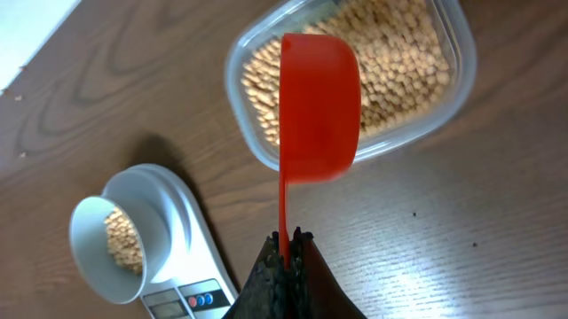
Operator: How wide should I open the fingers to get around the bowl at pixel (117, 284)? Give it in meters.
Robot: About 0.117 meters
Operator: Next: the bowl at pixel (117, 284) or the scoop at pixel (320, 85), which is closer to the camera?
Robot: The scoop
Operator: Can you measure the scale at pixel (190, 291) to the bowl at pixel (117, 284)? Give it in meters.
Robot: About 0.082 meters
